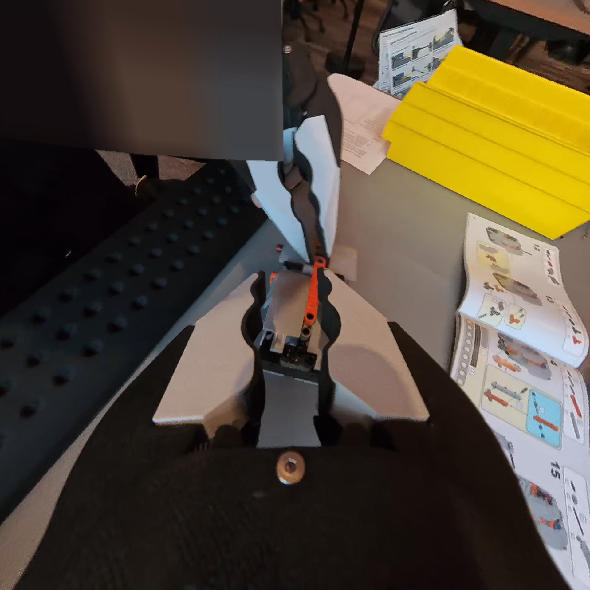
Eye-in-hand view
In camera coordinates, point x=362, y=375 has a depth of 74 mm.
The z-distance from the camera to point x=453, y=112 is 305 mm.
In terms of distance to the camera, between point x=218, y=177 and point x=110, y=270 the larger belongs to point x=218, y=177.
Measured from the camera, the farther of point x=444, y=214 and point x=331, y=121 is point x=444, y=214.
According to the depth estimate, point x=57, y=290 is 192 mm from the camera.
